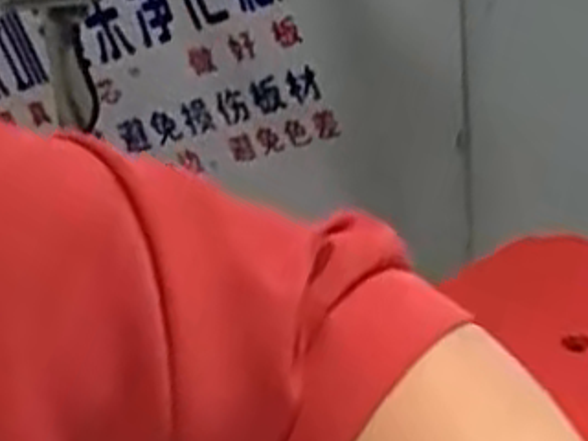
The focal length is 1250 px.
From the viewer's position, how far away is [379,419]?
28.8 centimetres

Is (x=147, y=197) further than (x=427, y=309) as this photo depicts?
No

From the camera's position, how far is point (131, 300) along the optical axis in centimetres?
26.8

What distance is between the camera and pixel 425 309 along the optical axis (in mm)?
319

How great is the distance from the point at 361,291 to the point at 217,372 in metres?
0.05

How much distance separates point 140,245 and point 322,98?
1.51m

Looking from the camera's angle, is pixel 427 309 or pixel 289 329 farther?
pixel 427 309

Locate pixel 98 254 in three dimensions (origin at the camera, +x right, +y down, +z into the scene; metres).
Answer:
(-0.041, 0.007, 0.266)

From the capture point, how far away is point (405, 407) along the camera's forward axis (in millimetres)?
289

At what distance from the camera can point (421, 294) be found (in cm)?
32.3

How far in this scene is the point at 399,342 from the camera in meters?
0.31

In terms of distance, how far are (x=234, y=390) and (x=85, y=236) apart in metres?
0.05

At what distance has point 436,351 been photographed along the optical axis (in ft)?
0.99

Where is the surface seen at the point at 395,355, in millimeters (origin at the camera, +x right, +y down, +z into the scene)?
(25, 33, 303)

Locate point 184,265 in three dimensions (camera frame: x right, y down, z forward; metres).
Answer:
(-0.024, 0.010, 0.280)

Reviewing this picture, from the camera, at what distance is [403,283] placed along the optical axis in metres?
0.33

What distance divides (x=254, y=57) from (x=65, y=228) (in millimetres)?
1560

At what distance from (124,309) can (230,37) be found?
155.9 centimetres

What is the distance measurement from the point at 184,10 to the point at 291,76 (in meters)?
0.19

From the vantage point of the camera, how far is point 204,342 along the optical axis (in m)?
0.28
